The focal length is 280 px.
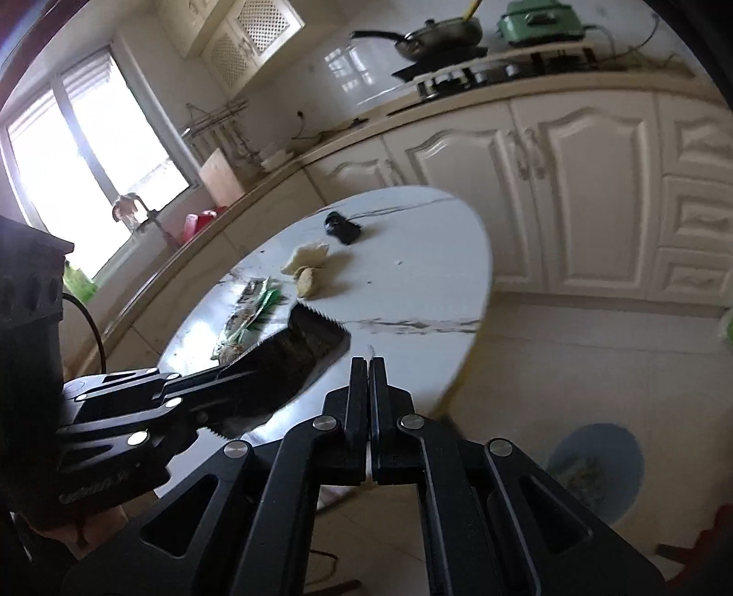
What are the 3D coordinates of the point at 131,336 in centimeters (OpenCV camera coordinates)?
(-68.8, 12.1, 62.3)

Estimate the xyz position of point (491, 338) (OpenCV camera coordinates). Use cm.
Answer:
(45.1, 15.4, 92.7)

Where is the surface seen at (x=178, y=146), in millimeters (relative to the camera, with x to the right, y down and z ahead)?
(-957, -765, 1083)

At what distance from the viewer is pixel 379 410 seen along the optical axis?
0.087m

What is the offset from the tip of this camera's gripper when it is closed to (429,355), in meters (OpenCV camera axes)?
(0.039, 0.001, 0.041)

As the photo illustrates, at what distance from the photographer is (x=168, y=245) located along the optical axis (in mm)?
1004

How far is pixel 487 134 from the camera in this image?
579mm

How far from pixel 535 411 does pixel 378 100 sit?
4.665 feet

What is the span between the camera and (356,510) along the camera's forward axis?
0.671 m

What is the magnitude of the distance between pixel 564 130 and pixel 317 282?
2.132 feet

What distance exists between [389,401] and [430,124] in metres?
0.754

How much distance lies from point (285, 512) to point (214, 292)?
0.561 m

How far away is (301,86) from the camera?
123.9cm

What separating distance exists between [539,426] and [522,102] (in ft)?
2.742

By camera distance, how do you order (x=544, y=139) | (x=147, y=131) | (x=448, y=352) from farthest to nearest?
(x=147, y=131) → (x=544, y=139) → (x=448, y=352)

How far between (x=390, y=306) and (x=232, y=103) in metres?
1.628

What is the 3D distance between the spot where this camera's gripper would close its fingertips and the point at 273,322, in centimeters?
19.7

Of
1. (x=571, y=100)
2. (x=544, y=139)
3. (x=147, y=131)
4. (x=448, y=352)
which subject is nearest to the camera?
(x=448, y=352)

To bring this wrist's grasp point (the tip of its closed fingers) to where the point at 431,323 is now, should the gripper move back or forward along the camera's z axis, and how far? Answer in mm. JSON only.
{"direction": "forward", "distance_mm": 60}

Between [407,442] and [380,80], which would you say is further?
[380,80]

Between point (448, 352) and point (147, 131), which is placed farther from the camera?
point (147, 131)

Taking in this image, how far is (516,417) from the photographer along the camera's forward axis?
682mm

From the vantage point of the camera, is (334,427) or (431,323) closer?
(334,427)

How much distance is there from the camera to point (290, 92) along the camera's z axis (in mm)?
1298

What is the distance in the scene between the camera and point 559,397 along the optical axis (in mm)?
645

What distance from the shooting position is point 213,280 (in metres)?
0.811

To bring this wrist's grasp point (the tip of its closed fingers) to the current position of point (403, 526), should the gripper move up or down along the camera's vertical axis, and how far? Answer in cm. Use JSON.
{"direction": "down", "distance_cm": 59.7}
